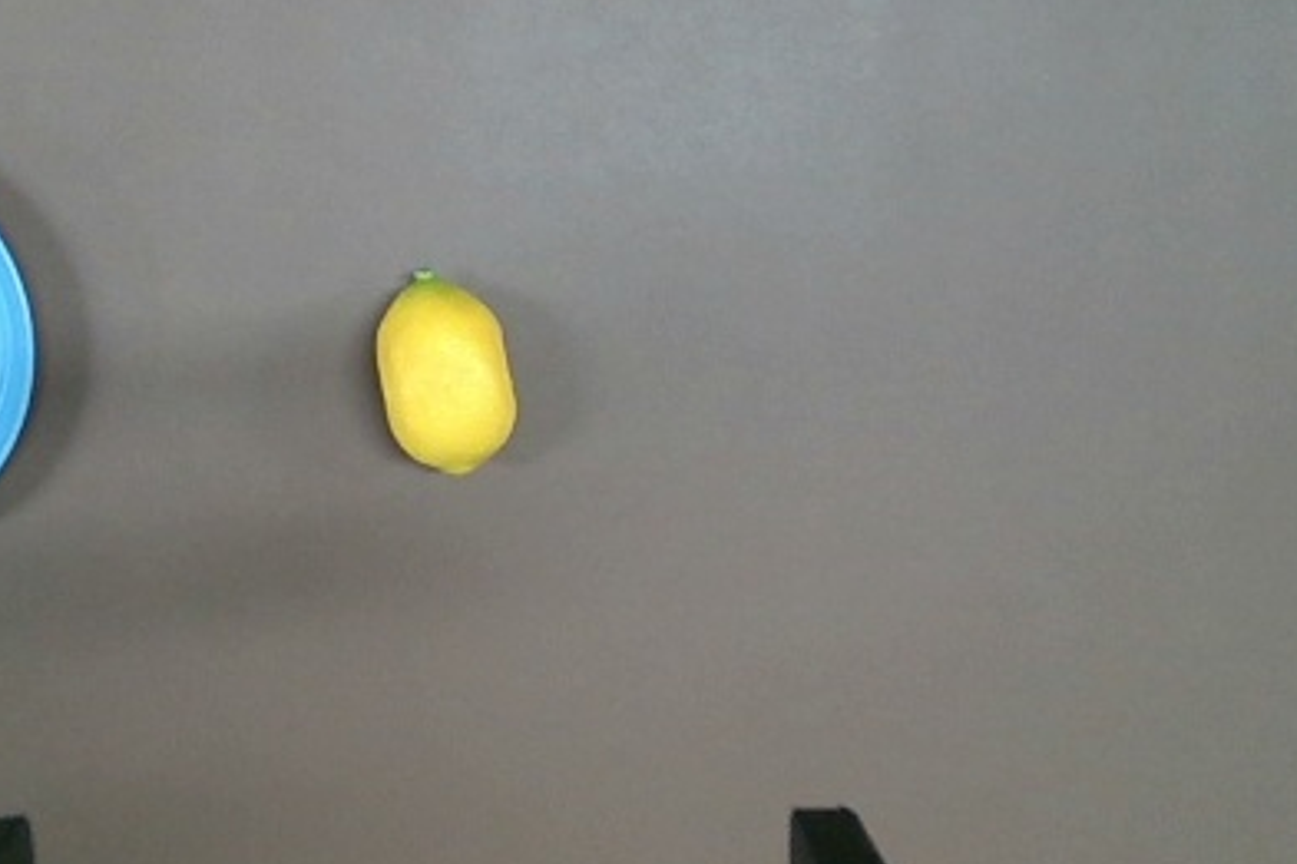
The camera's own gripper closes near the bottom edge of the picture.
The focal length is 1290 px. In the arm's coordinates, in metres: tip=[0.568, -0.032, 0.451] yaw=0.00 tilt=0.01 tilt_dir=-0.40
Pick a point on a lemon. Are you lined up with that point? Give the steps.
Lemon: pixel (445, 375)
Where the gripper would land: (456, 393)
Error right in the picture: about -0.005 m
Error up in the picture: about 0.007 m
Picture right, in the arm's axes = (cos(yaw), sin(yaw)) = (cos(0.00), sin(0.00)) = (1.000, 0.000)
Picture up, in the arm's axes = (-sin(yaw), cos(yaw)) = (0.000, 1.000)
Move = error right * picture right + error up * picture up = -0.005 * (1.000, 0.000) + 0.007 * (0.000, 1.000) = (-0.005, 0.007) m
Target = tip + move = (0.568, -0.032) + (-0.005, 0.007) = (0.563, -0.025) m
Distance to move = sqrt((-0.005)^2 + 0.007^2) = 0.009 m
Lined up (within 0.02 m)? 0.009 < 0.02, so yes
